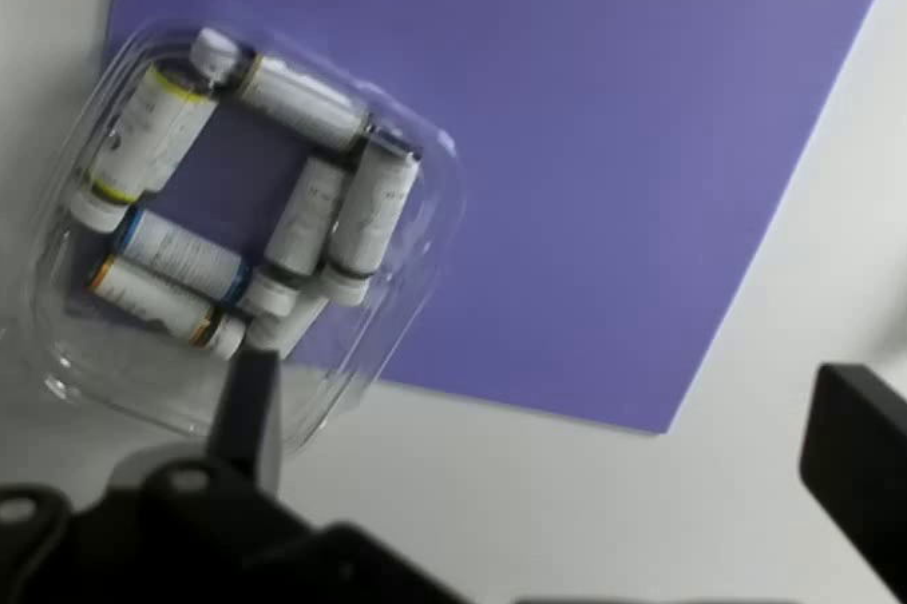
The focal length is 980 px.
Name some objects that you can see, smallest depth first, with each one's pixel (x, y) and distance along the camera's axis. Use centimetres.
1. small white labeled vial: [170, 96]; 39.1 cm
2. small white labeled vial: [212, 58]; 40.7 cm
3. small white labeled vial: [303, 102]; 41.6 cm
4. small white labeled vial: [373, 205]; 41.8 cm
5. small white labeled vial: [294, 249]; 43.5 cm
6. small white labeled vial: [181, 255]; 44.6 cm
7. clear plastic container: [232, 189]; 45.7 cm
8. small white labeled vial: [186, 316]; 46.0 cm

